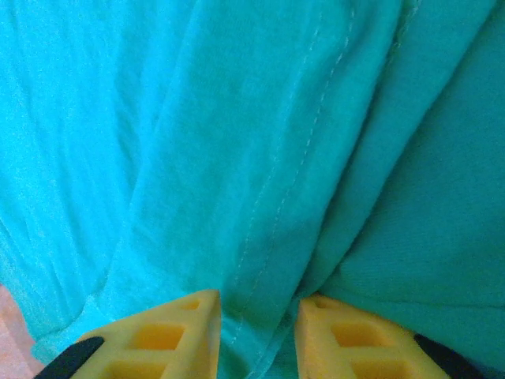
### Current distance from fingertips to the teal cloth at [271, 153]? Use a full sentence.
From the fingertips, the distance to the teal cloth at [271, 153] comes to 46 millimetres.

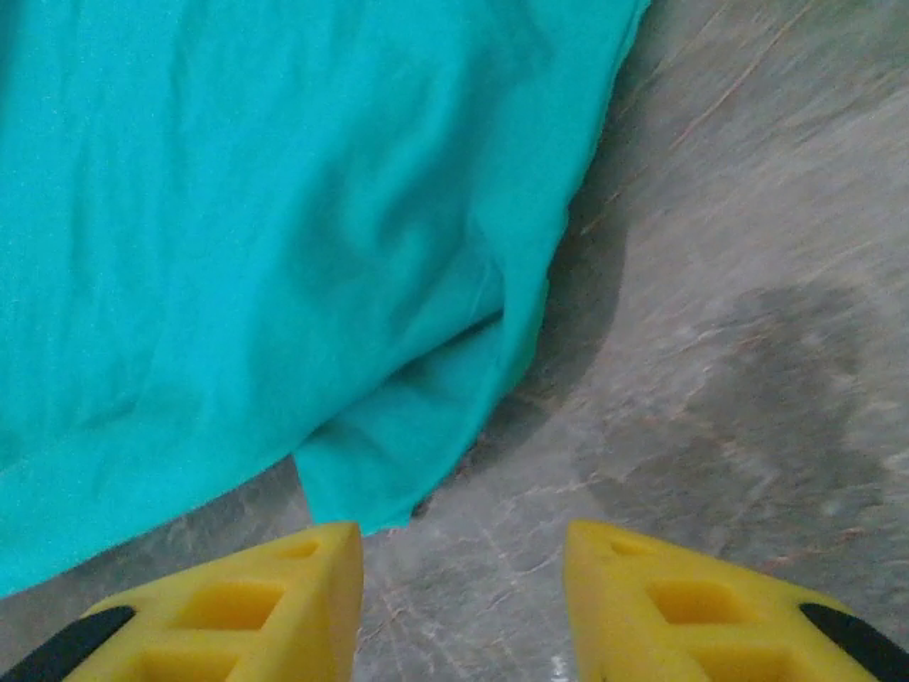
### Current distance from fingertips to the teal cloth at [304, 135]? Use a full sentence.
From the fingertips, the distance to the teal cloth at [304, 135] comes to 143 millimetres.

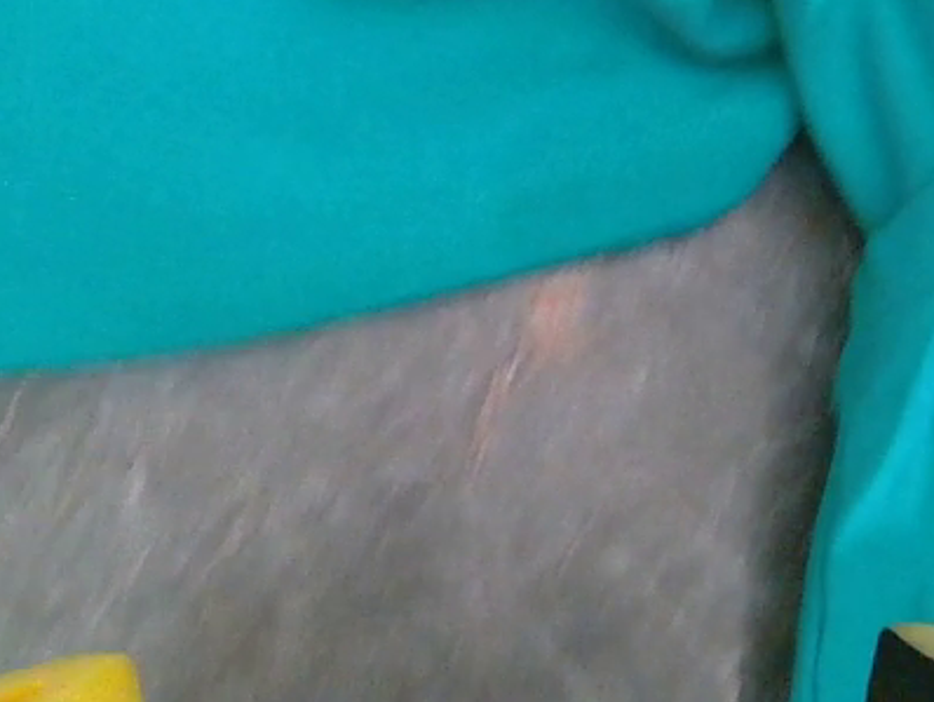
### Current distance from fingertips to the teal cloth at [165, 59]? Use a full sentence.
From the fingertips, the distance to the teal cloth at [165, 59] comes to 131 millimetres.

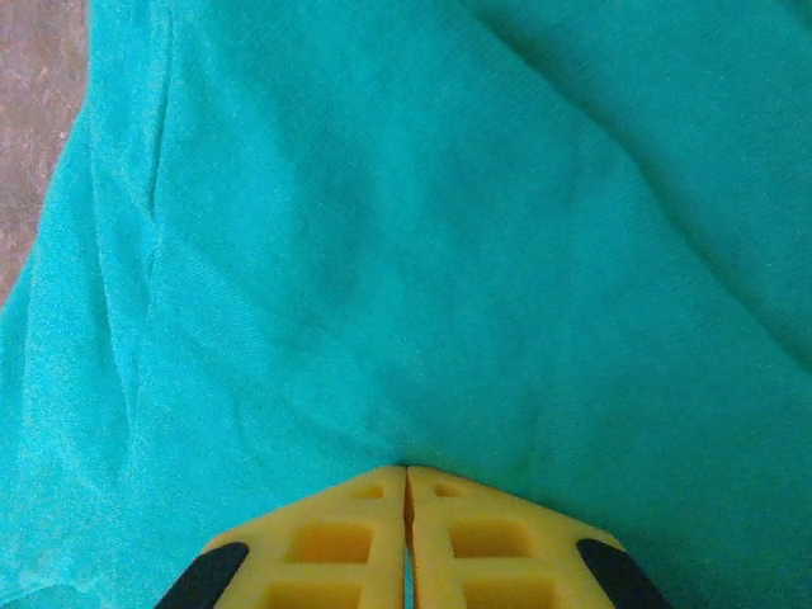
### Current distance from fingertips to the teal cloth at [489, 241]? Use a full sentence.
From the fingertips, the distance to the teal cloth at [489, 241] comes to 49 millimetres.

